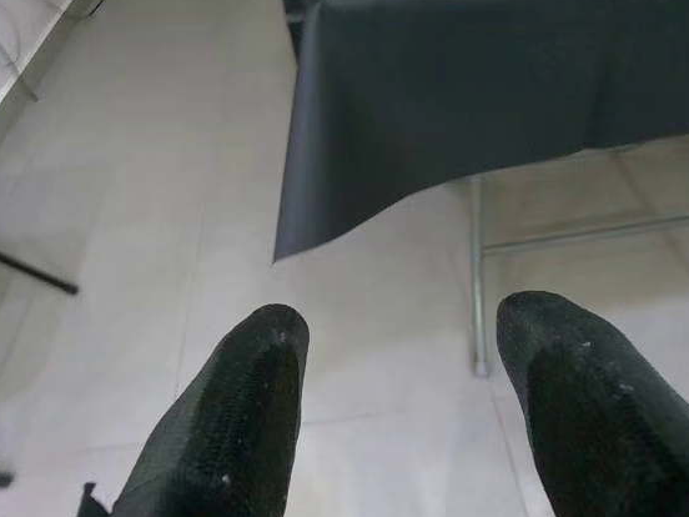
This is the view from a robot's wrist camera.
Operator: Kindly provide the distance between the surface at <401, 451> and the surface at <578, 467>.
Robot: 31.0in
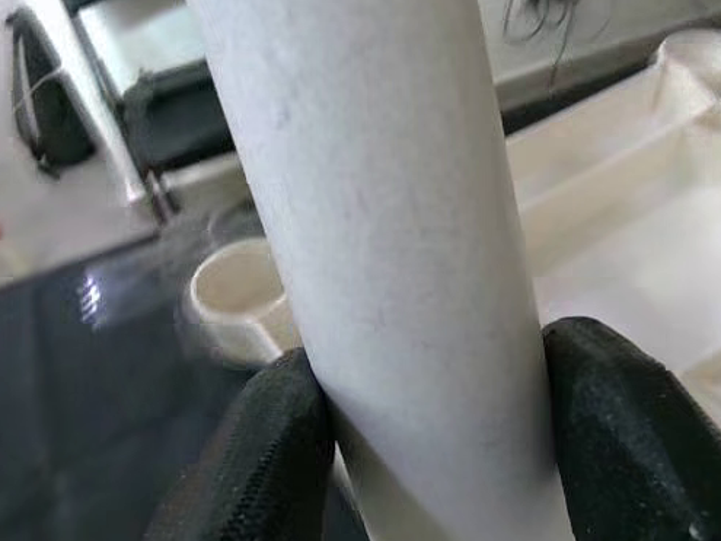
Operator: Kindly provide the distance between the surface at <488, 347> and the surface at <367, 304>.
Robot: 0.7in
